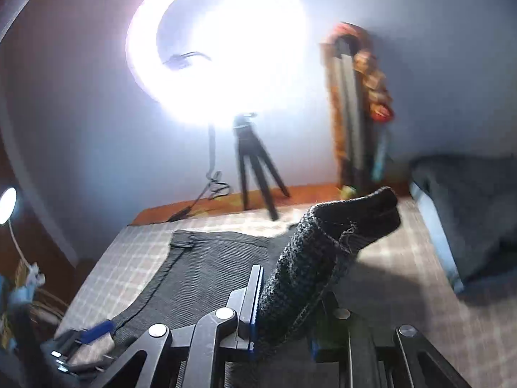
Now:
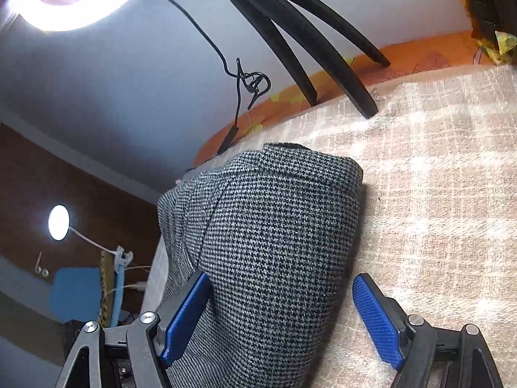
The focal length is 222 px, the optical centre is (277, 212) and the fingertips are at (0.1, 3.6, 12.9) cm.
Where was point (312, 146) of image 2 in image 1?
[244, 229]
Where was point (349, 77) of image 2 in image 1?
[270, 197]
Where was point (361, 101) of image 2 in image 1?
[273, 213]
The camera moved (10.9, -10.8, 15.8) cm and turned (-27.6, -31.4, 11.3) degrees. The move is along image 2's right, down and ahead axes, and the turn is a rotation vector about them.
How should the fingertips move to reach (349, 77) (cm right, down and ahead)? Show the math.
Same point in image 1: (270, 197)
Lens distortion: too large to triangulate
Depth: about 13.3 cm
Right of the camera: about 5.2 cm
Down from the camera: about -9.8 cm
Offset = (right, down, depth) - fingertips = (5.2, -9.8, 13.3) - (0.1, 3.6, 12.9) = (5.1, -13.4, 0.4) cm
Is that point where the fingertips would close? no
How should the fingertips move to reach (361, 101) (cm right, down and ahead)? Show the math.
Same point in image 1: (273, 213)
Lens distortion: too large to triangulate
Depth: about 14.2 cm
Right of the camera: about 6.2 cm
Down from the camera: about -8.3 cm
Offset = (right, down, depth) - fingertips = (6.2, -8.3, 14.2) - (0.1, 3.6, 12.9) = (6.1, -11.9, 1.3) cm
Is that point where the fingertips would close? no
